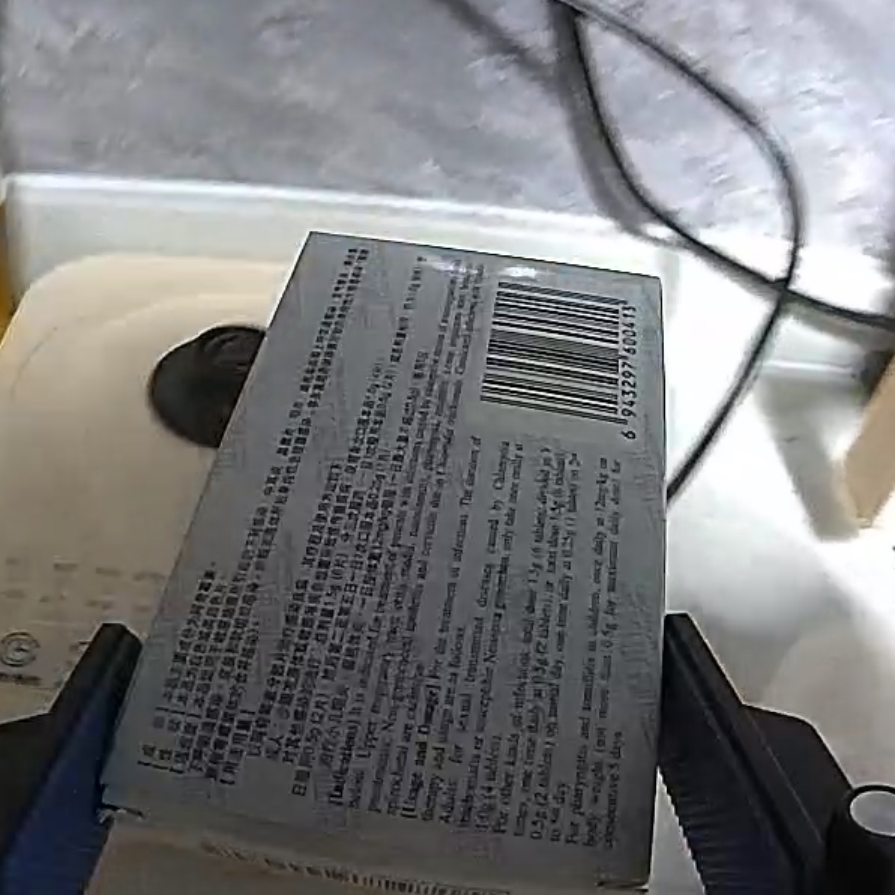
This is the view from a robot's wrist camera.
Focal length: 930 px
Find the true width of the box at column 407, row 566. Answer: About 6.1 cm, judging by the image.
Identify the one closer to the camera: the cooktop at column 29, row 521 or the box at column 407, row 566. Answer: The box is closer.
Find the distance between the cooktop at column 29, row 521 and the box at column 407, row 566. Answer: ~15.9 cm
